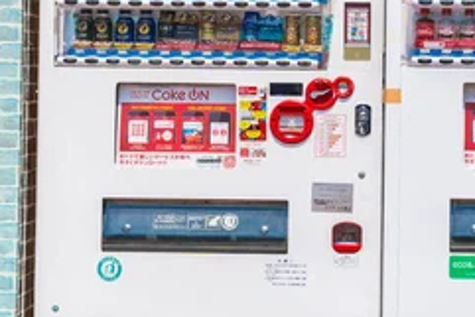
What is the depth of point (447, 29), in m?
6.230
